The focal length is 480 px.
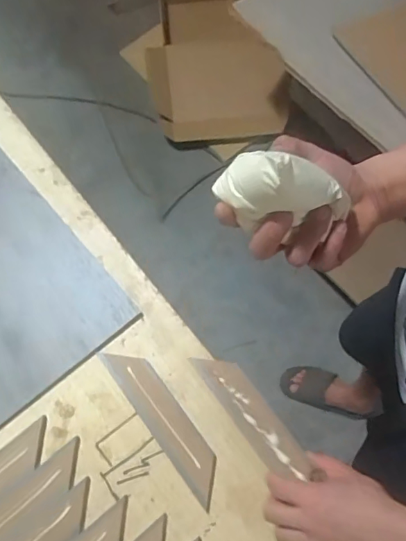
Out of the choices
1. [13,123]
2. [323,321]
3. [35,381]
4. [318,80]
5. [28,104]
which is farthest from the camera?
[28,104]

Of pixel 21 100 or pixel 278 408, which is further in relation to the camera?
pixel 21 100

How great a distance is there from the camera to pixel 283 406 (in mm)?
1290

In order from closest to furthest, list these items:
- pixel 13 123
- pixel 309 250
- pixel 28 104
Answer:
1. pixel 309 250
2. pixel 13 123
3. pixel 28 104

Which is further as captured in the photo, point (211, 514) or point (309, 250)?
point (211, 514)

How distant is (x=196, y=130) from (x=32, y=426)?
1315mm

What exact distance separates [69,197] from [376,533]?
0.559 metres

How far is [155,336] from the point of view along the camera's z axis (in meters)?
0.609

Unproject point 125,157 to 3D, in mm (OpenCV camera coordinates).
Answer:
(-250, -365, 1661)

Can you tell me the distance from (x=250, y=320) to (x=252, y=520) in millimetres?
945

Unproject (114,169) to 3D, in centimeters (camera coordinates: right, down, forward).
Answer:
(-28.0, -32.1, 163.5)

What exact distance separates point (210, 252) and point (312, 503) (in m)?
1.157

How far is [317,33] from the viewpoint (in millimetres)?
1262

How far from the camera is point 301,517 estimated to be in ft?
1.488

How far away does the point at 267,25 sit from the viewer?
4.167 feet

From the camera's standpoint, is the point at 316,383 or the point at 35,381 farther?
the point at 316,383

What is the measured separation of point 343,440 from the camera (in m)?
1.221

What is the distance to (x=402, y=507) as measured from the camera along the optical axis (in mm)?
419

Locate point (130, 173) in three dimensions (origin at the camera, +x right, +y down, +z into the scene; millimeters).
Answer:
(-231, -310, 1633)

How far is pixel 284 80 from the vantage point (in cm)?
171.7

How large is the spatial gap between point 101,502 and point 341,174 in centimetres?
44.0

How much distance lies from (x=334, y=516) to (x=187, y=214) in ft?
4.084

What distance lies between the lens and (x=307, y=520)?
1.474 feet
